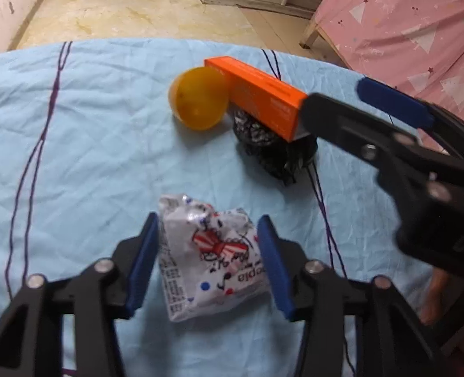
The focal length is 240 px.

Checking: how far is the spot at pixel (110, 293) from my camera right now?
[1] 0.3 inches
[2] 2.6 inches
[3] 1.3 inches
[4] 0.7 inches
[2]

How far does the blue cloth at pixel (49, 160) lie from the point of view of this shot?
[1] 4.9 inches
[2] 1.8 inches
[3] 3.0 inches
[1]

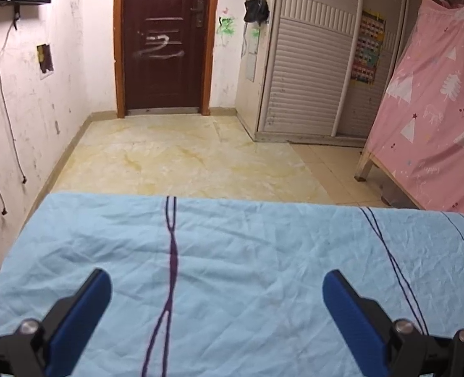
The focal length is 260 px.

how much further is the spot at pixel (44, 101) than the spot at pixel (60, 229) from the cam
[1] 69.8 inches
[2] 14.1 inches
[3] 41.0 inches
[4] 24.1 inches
[3]

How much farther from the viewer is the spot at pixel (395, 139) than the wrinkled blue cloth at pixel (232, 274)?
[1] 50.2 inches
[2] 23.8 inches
[1]

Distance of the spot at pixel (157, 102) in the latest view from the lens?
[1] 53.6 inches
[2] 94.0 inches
[2]

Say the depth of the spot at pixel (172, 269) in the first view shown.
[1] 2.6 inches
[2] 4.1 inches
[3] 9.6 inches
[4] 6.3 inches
[2]

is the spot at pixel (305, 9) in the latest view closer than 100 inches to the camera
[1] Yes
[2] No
[1]

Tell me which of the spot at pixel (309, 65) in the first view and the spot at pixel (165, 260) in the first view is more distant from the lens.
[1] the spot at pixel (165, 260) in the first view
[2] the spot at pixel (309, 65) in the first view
[2]

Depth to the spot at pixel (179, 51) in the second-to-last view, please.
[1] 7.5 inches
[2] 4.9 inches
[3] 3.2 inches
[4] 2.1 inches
[1]

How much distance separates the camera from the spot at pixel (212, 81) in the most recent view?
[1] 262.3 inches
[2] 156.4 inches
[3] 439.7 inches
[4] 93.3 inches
[4]

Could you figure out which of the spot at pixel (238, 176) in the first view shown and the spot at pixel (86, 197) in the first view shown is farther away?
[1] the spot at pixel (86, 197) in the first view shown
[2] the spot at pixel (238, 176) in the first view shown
[2]

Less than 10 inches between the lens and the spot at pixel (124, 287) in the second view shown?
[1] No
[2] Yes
[2]

